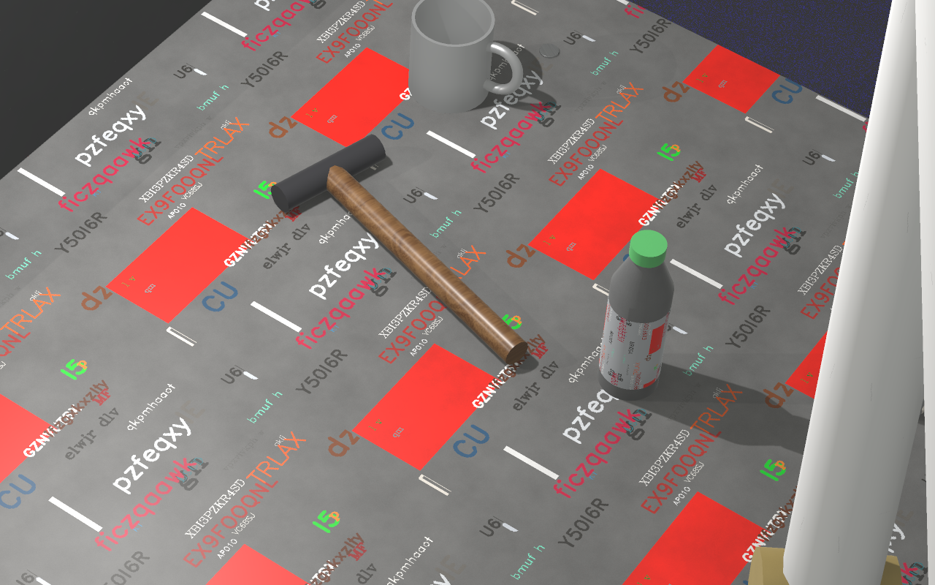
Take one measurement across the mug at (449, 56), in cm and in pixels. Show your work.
True size ~ 10.0 cm
Opposite edges: (410, 56), (516, 56)
Size in pixels = 516 - 410 = 106 px
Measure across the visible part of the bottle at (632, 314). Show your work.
True size ~ 5.2 cm
Opposite edges: (606, 310), (668, 320)
Size in pixels = sqrt((668 - 606)**2 + (320 - 310)**2) = 63 px
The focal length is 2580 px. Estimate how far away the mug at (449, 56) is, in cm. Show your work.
Distance = focal length * true size / size in pixels = 2580 * 10.0 / 106 = 243.4 cm
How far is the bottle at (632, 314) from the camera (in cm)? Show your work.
Distance = focal length * true size / size in pixels = 2580 * 5.2 / 63 = 213.0 cm
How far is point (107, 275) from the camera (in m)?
2.25
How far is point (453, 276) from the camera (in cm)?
224.3
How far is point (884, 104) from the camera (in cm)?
153.5
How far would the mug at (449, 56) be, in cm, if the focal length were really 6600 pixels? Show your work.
Distance = focal length * true size / size in pixels = 6600 * 10.0 / 106 = 622.6 cm
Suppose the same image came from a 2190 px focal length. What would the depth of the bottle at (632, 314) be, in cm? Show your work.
Distance = focal length * true size / size in pixels = 2190 * 5.2 / 63 = 180.8 cm
